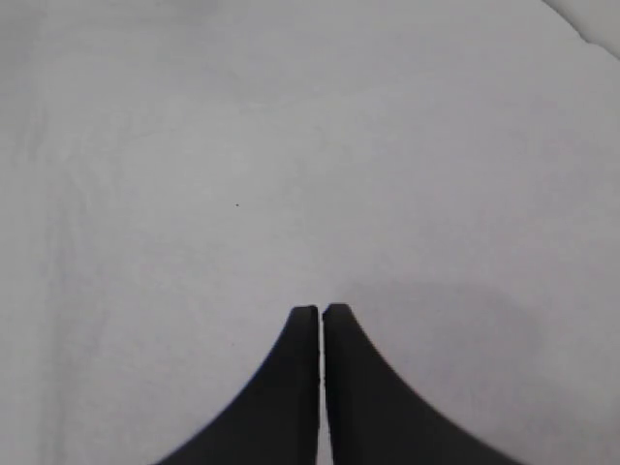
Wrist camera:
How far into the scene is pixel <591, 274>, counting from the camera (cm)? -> ~24.1 cm
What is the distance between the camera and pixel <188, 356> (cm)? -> ~21.1 cm
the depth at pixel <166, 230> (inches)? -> ~10.1 in
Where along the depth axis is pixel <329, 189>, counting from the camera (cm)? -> ~27.8 cm
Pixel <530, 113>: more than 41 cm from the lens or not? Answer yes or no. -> No
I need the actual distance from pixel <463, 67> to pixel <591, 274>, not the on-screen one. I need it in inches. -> ~7.3 in
